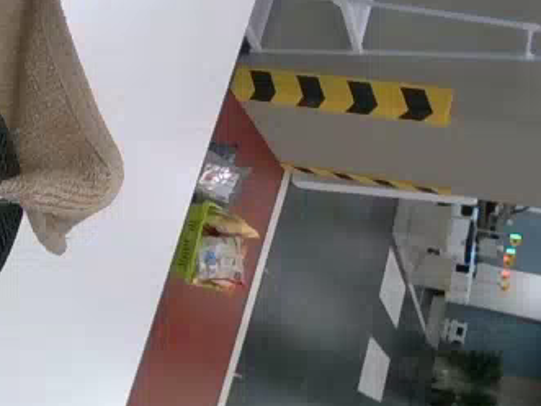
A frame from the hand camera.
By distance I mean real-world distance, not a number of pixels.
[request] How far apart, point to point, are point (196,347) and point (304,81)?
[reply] 1.13 m
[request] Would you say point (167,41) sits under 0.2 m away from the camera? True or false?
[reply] false
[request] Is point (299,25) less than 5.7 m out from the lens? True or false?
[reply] true
